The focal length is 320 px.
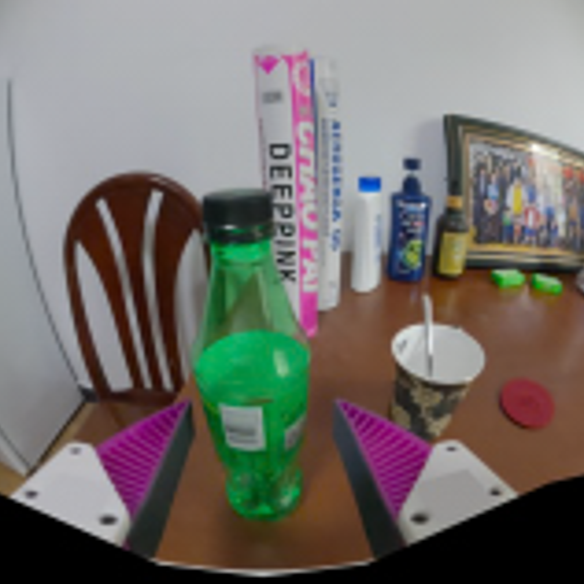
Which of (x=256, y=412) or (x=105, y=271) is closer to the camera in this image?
(x=256, y=412)

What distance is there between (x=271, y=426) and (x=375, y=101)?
0.725 meters

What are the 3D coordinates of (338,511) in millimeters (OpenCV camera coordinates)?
(44, 186, 225)

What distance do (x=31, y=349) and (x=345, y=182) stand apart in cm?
125.5

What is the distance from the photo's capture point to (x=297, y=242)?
1.294 feet

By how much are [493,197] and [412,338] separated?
55.0cm

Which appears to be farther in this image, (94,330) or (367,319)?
(94,330)

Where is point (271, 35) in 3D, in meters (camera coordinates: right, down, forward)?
(-0.032, -0.600, 0.578)

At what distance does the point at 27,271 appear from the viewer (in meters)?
0.925

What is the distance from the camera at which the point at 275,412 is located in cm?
14.8

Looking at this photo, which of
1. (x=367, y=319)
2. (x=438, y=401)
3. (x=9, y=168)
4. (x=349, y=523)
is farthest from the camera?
(x=9, y=168)

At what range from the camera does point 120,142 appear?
730 mm

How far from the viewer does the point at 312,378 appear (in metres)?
0.388

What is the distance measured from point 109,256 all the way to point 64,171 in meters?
0.403

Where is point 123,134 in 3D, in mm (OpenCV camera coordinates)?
(-450, -430, 719)

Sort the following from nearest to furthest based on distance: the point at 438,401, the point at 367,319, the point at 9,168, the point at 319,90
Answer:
the point at 438,401, the point at 319,90, the point at 367,319, the point at 9,168

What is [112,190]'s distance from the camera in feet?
2.080

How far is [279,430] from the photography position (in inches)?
6.12

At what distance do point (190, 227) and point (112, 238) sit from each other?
254mm

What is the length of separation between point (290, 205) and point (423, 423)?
0.920 feet

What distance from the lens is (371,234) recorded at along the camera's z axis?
1.806 feet

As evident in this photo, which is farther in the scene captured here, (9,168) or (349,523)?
(9,168)

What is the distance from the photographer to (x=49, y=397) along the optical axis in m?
1.016
